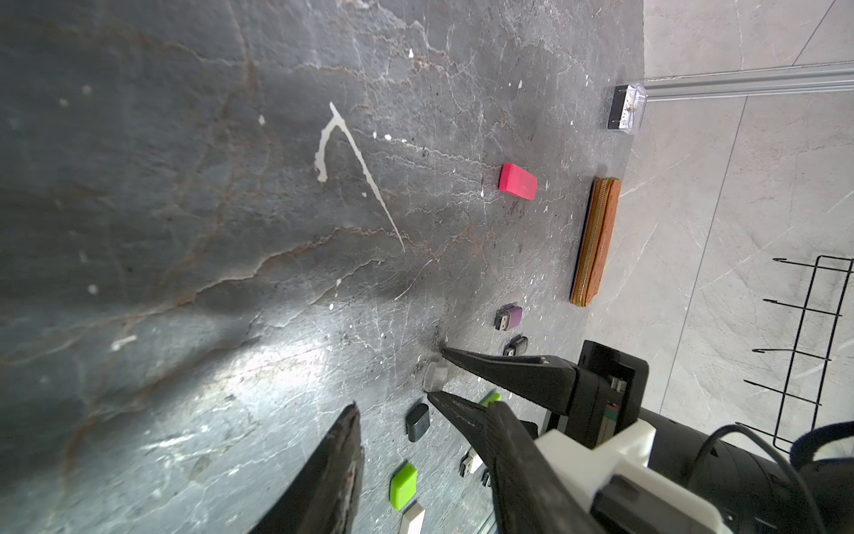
Operator: For alignment with the purple drive near 510,317, is a rightward move of the end effector required? Write 1 for yes and 0 for no.
Robot: 1
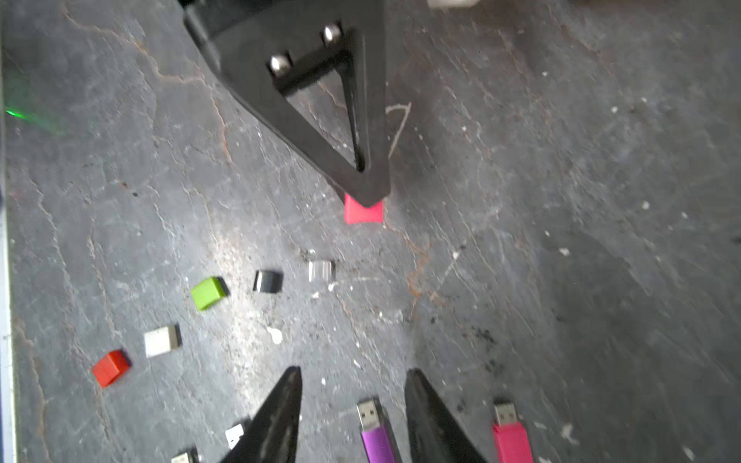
Operator: For alignment with the pink usb drive, is a rightward move of the end effector required? Write 1 for yes and 0 for no.
Robot: 1
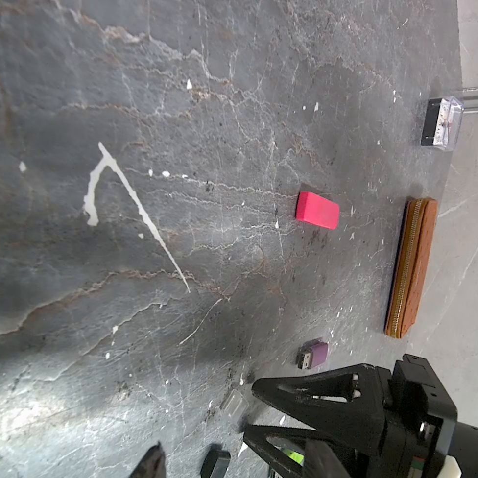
Operator: For alignment with the pink cover near 318,208, is a rightward move of the end effector required? Write 1 for yes and 0 for no.
Robot: 1
